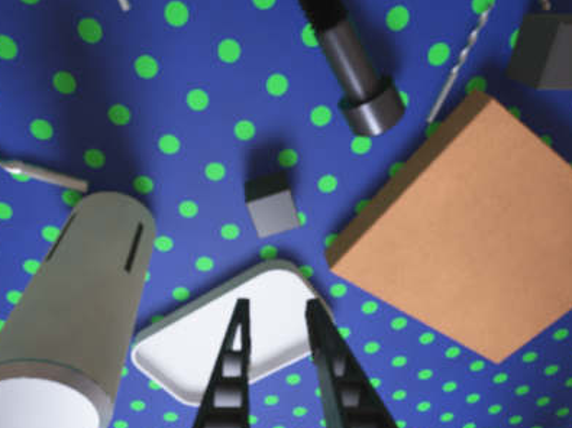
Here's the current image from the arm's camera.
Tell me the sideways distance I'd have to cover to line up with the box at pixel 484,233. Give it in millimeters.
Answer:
For the box at pixel 484,233: 138 mm right.
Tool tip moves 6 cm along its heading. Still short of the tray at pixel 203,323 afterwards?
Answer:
yes
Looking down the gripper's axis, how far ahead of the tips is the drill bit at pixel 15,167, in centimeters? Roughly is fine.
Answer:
10 cm or so.
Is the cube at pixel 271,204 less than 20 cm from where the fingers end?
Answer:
yes
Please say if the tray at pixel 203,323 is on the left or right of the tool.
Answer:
That's left.
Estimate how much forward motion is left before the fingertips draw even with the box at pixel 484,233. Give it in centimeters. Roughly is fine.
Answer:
Around 9 cm forward.
